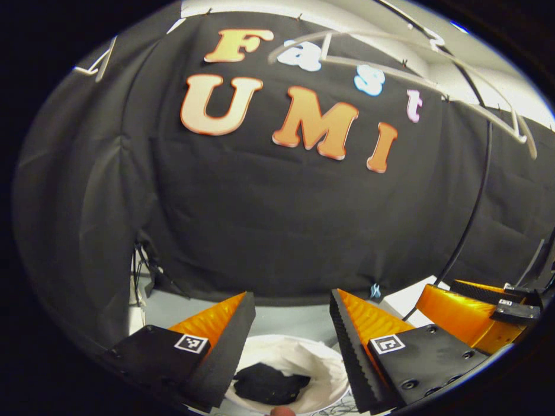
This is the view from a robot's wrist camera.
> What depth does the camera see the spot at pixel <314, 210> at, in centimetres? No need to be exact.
84
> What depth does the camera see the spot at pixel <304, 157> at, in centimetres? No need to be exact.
72
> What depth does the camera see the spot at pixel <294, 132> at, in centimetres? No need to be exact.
66
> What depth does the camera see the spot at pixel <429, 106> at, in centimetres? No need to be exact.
62
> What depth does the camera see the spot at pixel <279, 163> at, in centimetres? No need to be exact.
72
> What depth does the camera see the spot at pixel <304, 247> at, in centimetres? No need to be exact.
94
